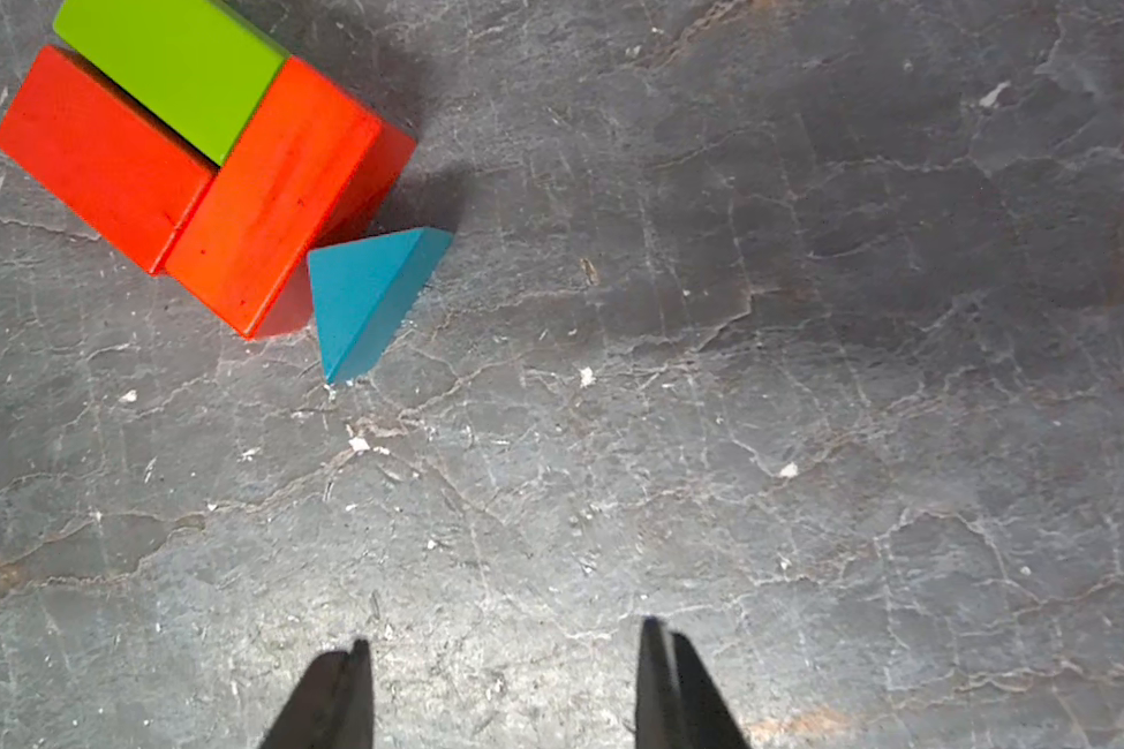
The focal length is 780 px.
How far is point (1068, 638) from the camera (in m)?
0.177
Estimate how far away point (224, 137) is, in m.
0.191
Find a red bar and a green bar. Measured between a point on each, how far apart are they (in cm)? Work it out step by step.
Red bar: at (103, 156), depth ≈ 19.8 cm
Green bar: at (167, 42), depth ≈ 19.5 cm
Gap across the image ≈ 3.2 cm
Depth gap = 19.8 - 19.5 = 0.3 cm
Straight-line distance = √(gap across the image² + depth gap²) = √(3.2² + 0.3²) = 3.2 cm
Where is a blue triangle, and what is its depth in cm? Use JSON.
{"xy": [374, 299], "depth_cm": 18.6}
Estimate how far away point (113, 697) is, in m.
0.227
